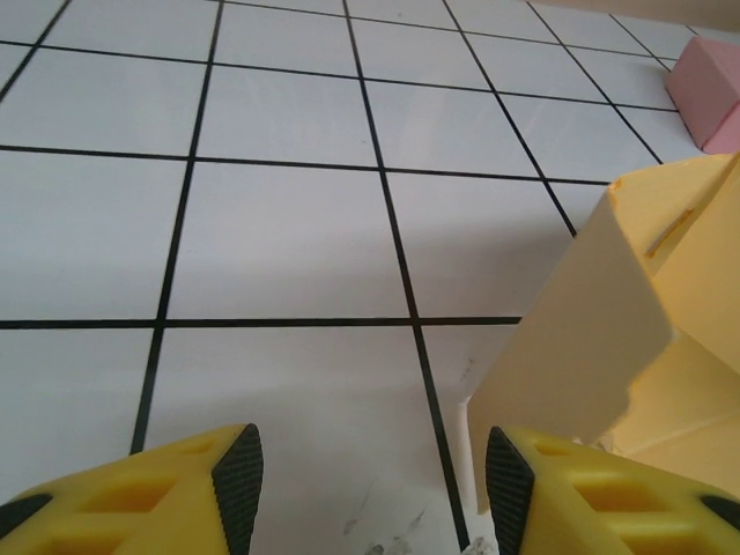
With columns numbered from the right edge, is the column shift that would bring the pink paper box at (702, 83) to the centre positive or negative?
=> positive
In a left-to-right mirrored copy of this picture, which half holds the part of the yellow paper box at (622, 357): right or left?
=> left
